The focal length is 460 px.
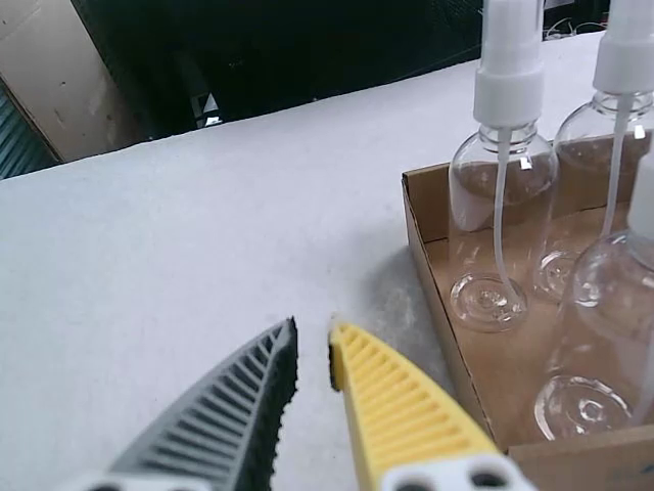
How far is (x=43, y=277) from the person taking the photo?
1.351ft

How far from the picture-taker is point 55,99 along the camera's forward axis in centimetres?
175.0

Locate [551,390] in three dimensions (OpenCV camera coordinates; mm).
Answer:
(121, 78, 253)

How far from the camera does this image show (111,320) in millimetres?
357

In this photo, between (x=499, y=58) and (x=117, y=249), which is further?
(x=117, y=249)

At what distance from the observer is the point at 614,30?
23.8cm

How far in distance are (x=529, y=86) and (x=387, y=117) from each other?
307 millimetres

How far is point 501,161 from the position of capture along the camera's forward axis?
0.210m

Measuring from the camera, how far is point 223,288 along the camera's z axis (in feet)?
1.181

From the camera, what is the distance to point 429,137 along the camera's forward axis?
0.461 meters

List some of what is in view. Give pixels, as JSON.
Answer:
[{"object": "box", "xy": [439, 276]}]

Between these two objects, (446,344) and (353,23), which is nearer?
(446,344)

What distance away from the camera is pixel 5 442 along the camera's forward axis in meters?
0.295

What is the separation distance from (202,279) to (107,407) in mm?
113

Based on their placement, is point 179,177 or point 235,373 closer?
point 235,373

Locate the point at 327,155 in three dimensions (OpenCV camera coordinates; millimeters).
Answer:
(-2, -92, 469)

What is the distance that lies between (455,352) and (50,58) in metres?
2.026
